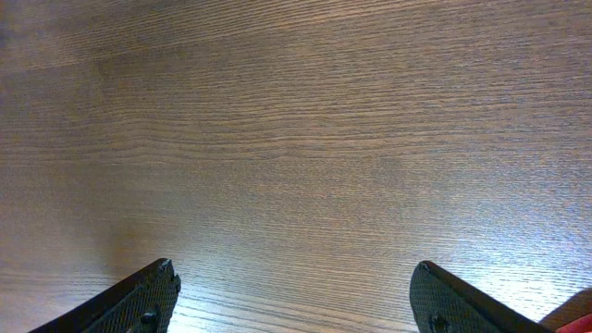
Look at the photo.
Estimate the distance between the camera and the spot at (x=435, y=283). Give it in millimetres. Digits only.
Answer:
80
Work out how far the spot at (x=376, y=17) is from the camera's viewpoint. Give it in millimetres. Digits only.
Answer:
220
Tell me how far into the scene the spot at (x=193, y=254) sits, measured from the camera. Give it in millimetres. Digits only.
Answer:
301
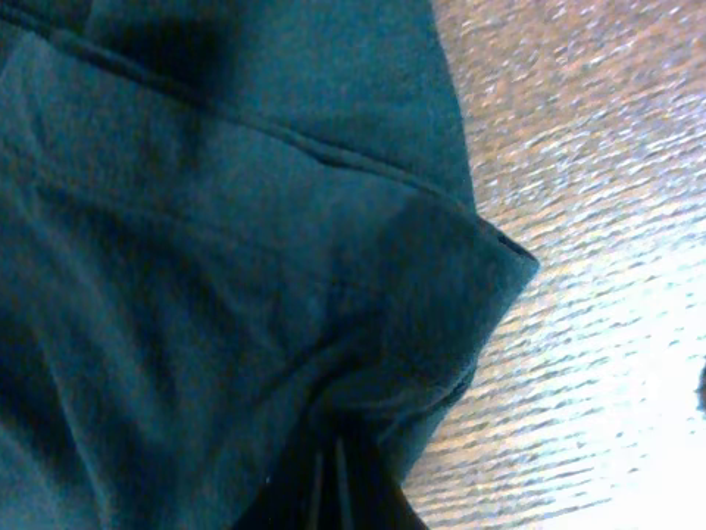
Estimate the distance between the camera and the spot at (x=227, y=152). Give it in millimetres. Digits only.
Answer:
94
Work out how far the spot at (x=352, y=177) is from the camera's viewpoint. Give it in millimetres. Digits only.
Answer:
90
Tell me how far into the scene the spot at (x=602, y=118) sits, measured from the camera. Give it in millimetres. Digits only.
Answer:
84
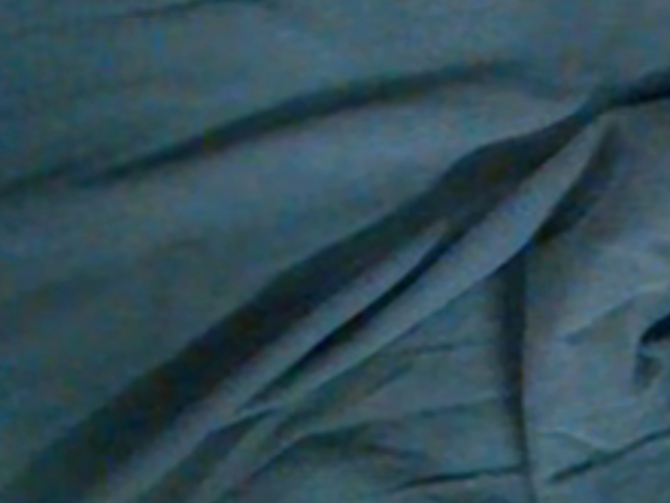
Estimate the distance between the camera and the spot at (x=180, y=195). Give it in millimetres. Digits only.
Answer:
352
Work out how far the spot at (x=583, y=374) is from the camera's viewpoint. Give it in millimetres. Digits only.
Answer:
320
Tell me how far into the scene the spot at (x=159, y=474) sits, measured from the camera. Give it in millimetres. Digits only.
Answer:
356
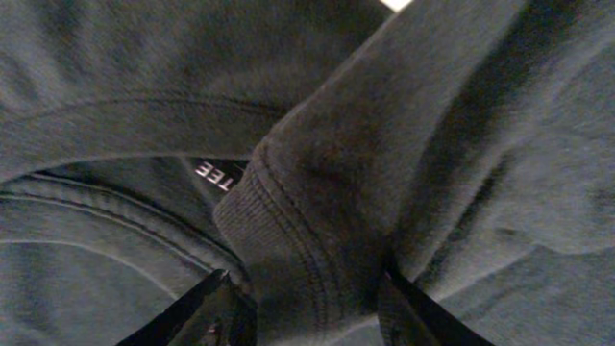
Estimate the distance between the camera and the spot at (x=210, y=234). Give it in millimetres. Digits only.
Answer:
116
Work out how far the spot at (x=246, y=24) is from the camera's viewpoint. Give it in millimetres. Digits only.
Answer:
109
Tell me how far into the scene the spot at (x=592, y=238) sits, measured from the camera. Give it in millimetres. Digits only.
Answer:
106
